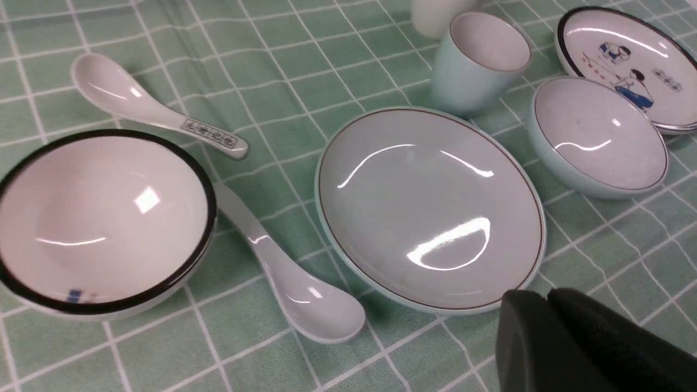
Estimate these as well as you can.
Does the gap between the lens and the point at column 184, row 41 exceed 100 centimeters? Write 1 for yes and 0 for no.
0
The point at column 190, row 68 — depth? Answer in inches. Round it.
16 inches
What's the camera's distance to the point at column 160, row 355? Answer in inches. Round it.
11 inches
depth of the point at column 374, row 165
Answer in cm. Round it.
39 centimeters
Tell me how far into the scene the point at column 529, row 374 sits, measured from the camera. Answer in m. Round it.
0.09 meters
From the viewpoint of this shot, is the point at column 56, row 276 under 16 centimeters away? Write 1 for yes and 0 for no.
0
